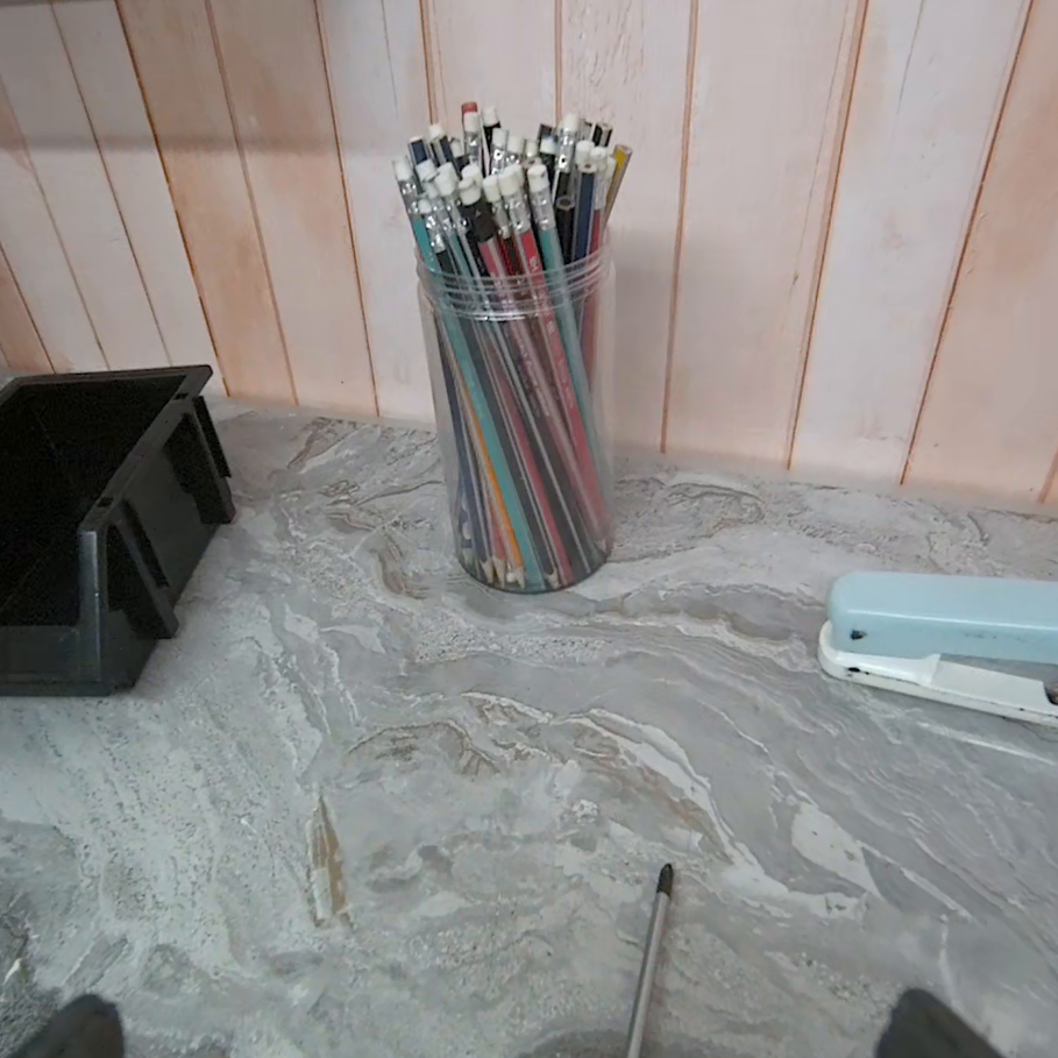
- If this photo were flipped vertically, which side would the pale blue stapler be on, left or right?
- Right.
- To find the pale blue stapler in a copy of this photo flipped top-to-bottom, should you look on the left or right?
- Right.
